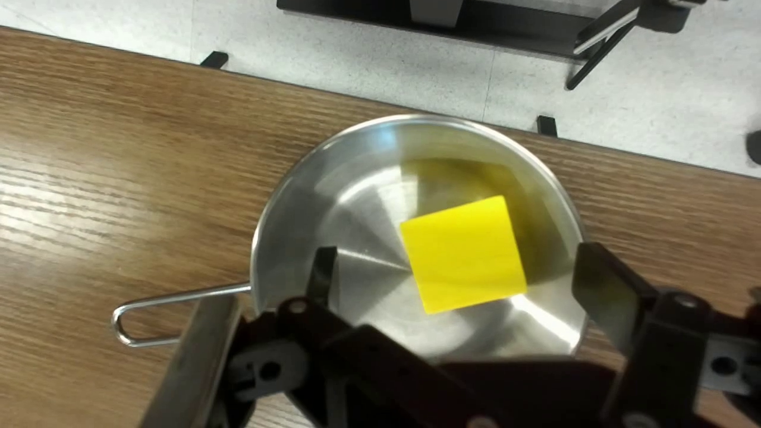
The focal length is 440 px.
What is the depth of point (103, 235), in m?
0.214
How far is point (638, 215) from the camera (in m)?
0.185
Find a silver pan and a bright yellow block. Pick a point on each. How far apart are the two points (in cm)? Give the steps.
Silver pan: at (408, 165), depth: about 18.6 cm
Bright yellow block: at (461, 245), depth: about 16.9 cm
Offset across the image: about 3.8 cm
Depth offset = 18.6 - 16.9 = 1.7 cm
Total distance = sqrt(offset across the image^2 + depth offset^2) = sqrt(3.8^2 + 1.7^2) = 4.2 cm
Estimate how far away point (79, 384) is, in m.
0.229
